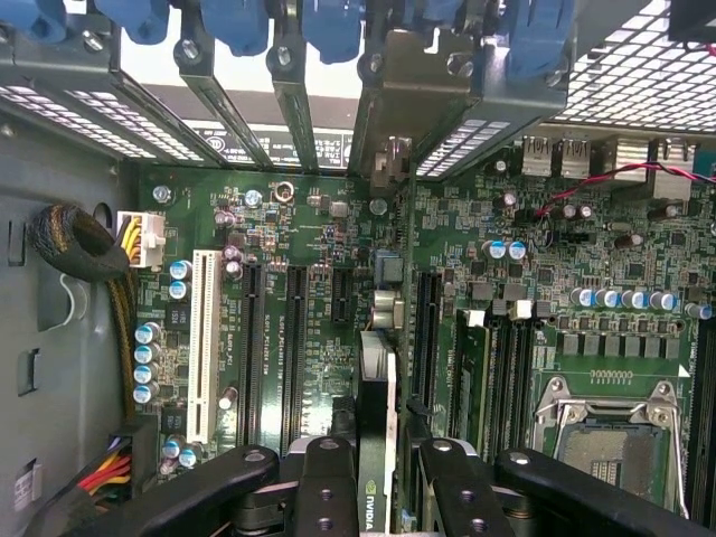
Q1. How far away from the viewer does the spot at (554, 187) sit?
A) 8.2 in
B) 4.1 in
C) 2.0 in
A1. A)

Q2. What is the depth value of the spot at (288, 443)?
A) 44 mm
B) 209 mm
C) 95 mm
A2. B)

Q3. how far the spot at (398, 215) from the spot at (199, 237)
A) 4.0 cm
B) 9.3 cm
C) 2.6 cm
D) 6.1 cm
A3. B)

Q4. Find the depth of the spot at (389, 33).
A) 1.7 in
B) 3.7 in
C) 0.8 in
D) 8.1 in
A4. B)

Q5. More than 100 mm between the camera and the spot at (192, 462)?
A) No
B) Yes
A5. B)

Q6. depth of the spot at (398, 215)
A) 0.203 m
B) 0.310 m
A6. A)

